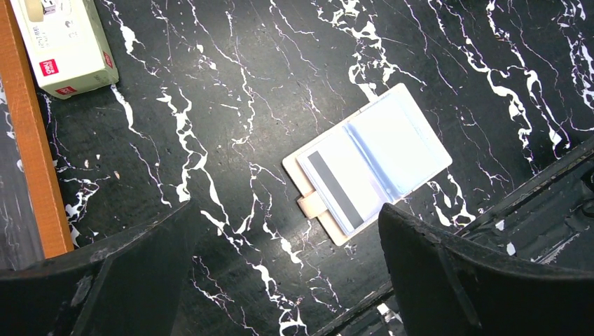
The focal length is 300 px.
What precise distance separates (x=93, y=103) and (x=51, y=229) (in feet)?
0.39

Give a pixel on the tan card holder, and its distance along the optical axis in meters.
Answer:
[368,164], 0.309 meters

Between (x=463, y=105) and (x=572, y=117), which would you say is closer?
(x=463, y=105)

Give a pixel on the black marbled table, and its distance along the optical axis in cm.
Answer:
(245, 91), 30.6 cm

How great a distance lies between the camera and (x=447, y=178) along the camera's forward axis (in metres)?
0.33

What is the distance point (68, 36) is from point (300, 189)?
0.24 m

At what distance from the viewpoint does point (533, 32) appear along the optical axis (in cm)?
36.5

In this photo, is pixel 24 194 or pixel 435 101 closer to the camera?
pixel 24 194

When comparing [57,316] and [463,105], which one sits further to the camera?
[463,105]

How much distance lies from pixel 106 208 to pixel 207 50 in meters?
0.18

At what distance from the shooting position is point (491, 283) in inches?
2.57

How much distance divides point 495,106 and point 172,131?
35.9cm

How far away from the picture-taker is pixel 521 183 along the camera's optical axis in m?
0.35

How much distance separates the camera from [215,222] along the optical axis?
0.957ft

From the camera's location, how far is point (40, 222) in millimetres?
248

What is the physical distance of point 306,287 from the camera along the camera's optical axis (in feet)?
0.98

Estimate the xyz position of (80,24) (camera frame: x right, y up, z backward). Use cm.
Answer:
(-17.8, 12.4, -25.3)

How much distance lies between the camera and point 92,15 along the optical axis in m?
0.27

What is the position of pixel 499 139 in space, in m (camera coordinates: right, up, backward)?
(0.241, 0.036, -0.347)

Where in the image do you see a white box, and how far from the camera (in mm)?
[63, 42], 250 mm
